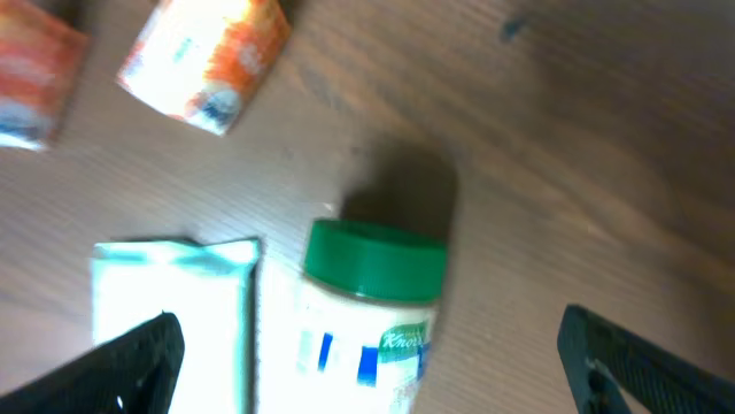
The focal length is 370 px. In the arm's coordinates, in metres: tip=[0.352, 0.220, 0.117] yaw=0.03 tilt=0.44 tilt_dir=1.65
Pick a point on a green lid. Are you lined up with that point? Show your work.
Green lid: at (373, 260)
Going straight down, the gripper lands at: (367, 293)
Offset right in the picture ≈ 0.002 m
Offset up in the picture ≈ 0.013 m
Picture right, in the arm's axes = (cos(yaw), sin(yaw)) = (cos(0.03), sin(0.03)) = (1.000, 0.030)
Picture up, in the arm's axes = (-sin(yaw), cos(yaw)) = (-0.030, 1.000)
Move = offset right × picture right + offset up × picture up = 0.002 × (1.000, 0.030) + 0.013 × (-0.030, 1.000) = (0.002, 0.013) m
New position = tip + move = (0.352, 0.220) + (0.002, 0.013) = (0.354, 0.233) m
Length of the move = √(0.002² + 0.013²) = 0.013 m
Lined up (within 0.02 m)? 0.013 < 0.02, so yes
